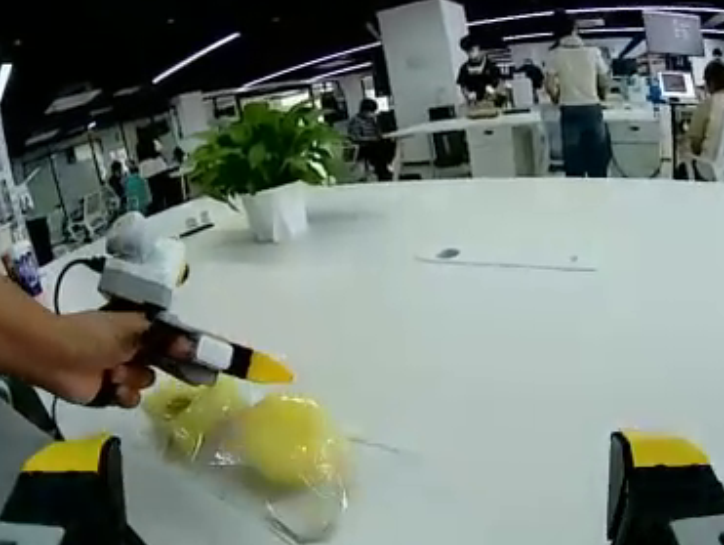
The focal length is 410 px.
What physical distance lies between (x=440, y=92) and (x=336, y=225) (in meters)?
5.01

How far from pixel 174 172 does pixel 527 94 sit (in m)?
5.00

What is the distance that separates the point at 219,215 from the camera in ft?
4.62

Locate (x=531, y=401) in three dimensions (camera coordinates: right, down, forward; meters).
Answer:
(0.151, 0.116, 0.333)

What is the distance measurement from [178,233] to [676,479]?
55.04 inches

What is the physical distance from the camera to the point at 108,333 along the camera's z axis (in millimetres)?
262

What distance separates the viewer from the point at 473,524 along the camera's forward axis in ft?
0.77

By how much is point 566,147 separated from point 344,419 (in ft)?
8.86

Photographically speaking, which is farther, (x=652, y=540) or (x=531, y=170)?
(x=531, y=170)

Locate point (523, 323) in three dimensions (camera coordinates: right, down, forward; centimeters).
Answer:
(18.8, 6.0, 45.1)

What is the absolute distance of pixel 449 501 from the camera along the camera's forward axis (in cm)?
25.9

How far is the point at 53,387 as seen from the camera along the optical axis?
0.23 metres

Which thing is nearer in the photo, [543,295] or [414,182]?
[543,295]

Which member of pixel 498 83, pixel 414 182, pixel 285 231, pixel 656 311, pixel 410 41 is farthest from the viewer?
pixel 410 41

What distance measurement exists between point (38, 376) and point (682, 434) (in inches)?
19.50

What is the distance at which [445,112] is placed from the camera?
200.02 inches

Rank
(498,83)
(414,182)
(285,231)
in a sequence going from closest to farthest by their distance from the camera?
(285,231)
(414,182)
(498,83)

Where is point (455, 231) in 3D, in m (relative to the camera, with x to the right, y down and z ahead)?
(0.183, -0.080, 0.785)

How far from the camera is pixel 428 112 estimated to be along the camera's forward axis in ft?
17.80

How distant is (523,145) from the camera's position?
3097mm

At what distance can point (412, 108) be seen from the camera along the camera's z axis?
5521 millimetres

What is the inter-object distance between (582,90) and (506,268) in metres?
2.36
